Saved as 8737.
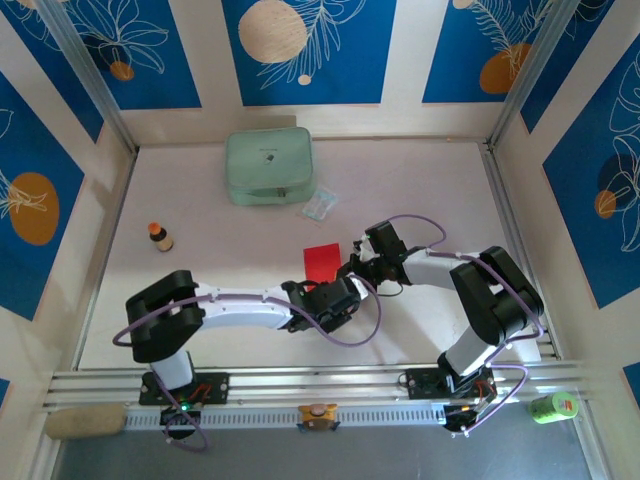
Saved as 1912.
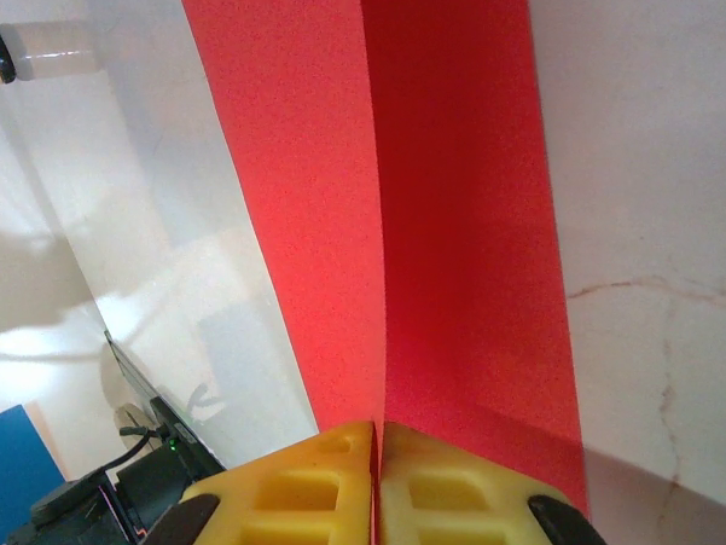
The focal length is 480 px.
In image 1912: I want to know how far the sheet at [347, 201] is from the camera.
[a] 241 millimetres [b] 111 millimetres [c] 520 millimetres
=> [b] 111 millimetres
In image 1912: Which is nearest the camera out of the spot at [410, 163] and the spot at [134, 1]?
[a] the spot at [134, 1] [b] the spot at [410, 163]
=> [b] the spot at [410, 163]
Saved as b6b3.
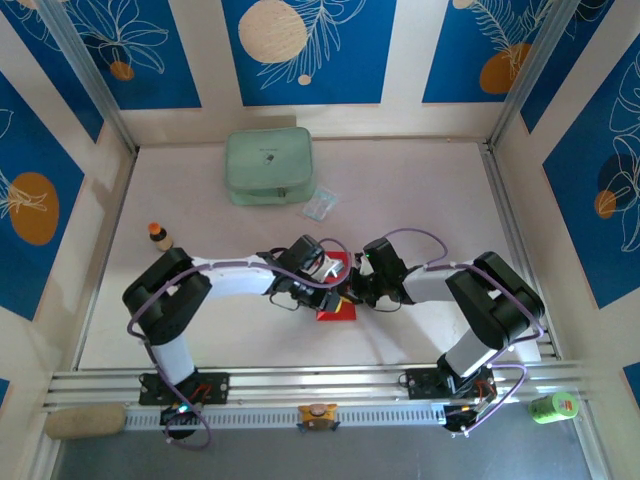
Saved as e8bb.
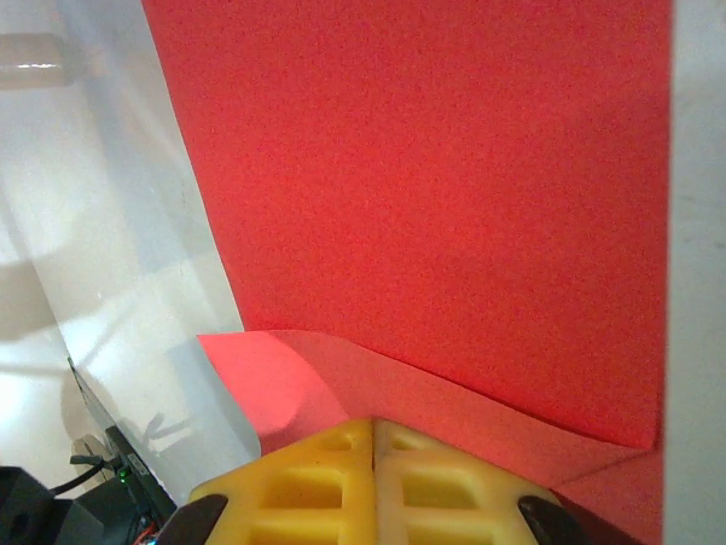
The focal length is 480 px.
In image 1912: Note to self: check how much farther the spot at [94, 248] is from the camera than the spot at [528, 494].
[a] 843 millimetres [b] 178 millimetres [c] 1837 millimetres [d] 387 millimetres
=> [d] 387 millimetres
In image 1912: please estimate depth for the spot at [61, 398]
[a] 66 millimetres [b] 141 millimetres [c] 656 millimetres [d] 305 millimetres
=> [c] 656 millimetres
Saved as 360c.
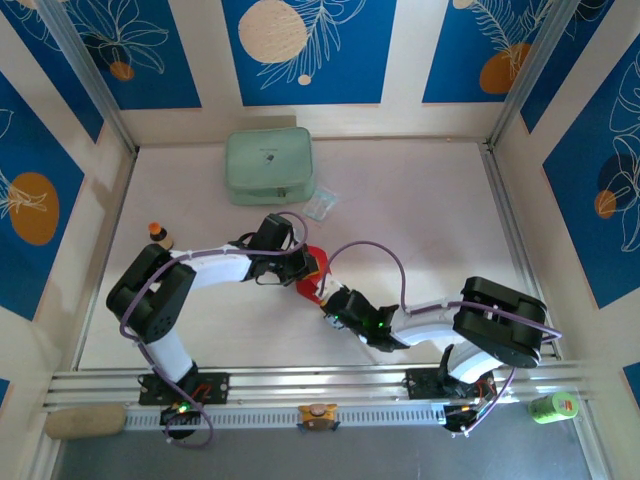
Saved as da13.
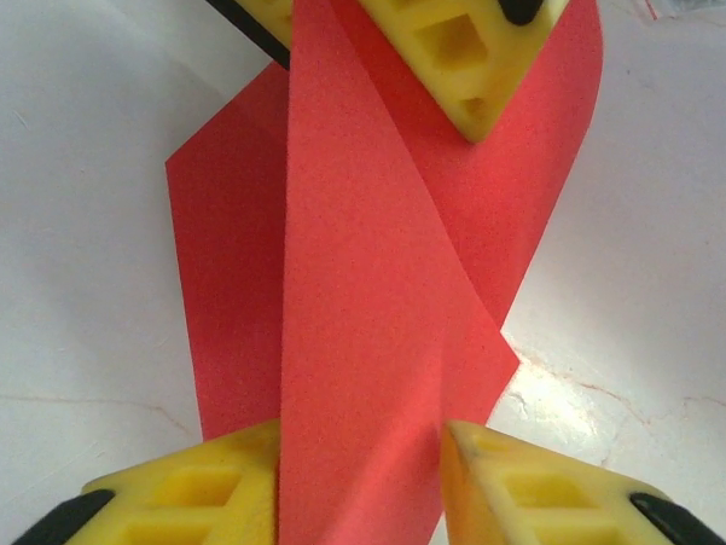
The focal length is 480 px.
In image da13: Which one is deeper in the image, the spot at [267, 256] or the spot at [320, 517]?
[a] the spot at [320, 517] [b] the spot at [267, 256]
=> [b] the spot at [267, 256]
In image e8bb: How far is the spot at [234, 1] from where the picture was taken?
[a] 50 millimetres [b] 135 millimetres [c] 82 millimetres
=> [c] 82 millimetres
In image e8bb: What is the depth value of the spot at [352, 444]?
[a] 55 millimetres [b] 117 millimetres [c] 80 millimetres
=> [c] 80 millimetres
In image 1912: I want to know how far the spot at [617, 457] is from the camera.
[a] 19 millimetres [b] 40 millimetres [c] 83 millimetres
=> [c] 83 millimetres
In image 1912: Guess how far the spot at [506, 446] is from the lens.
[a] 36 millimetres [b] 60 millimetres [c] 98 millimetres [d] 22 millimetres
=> [c] 98 millimetres
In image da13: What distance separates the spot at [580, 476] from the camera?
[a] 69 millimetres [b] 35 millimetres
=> [a] 69 millimetres
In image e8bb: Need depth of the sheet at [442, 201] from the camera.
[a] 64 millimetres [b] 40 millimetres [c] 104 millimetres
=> [a] 64 millimetres
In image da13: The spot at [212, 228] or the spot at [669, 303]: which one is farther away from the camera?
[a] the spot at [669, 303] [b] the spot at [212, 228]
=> [a] the spot at [669, 303]
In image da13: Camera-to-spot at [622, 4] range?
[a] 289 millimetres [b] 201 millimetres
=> [b] 201 millimetres
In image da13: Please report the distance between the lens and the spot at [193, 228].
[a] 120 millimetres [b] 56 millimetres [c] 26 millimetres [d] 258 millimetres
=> [a] 120 millimetres
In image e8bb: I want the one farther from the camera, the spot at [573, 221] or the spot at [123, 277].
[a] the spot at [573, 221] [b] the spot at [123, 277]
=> [b] the spot at [123, 277]
